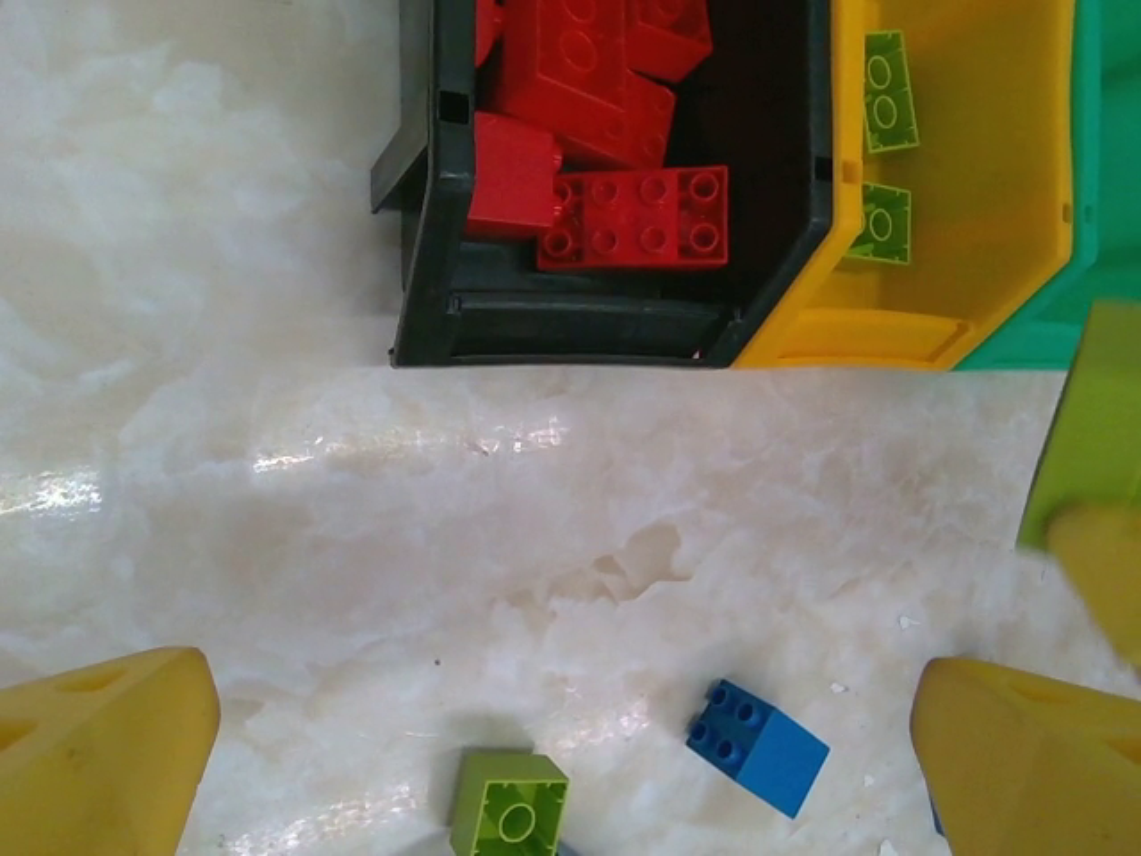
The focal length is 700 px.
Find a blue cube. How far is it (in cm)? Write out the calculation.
Location: (742, 735)
Edge pixels: (705, 712), (812, 782)
Span in the image = sqrt((812 - 705)**2 + (782 - 712)**2) = 128 px
Actual span ~ 4.9 cm
Depth = focal length * actual span / span in the image = 700 * 4.9 / 128 = 26.8 cm
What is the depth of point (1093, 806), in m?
0.06
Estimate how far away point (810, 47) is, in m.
0.20
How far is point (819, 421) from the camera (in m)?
0.32
